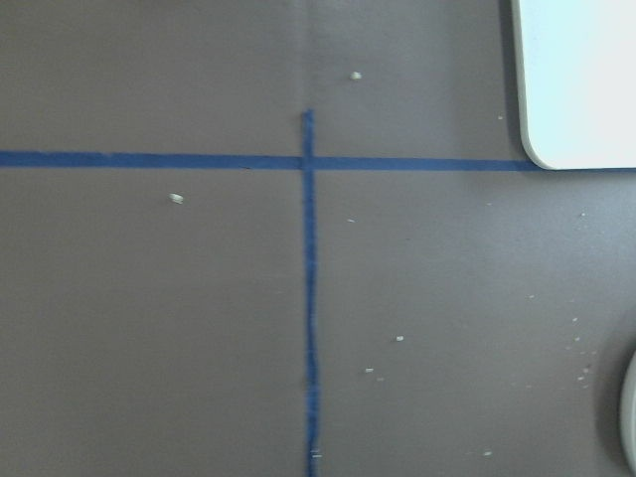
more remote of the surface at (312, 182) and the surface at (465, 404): The surface at (465, 404)
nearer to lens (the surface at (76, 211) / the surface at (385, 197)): The surface at (76, 211)
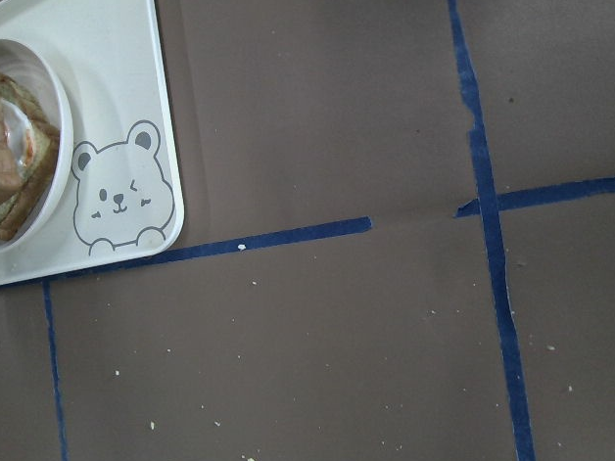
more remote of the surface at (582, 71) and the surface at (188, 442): The surface at (188, 442)
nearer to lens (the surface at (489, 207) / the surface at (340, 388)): The surface at (489, 207)
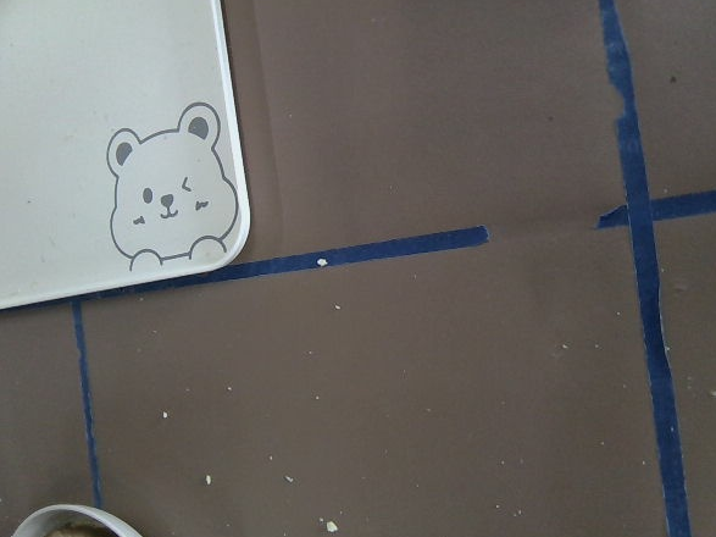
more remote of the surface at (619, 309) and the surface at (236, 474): The surface at (236, 474)
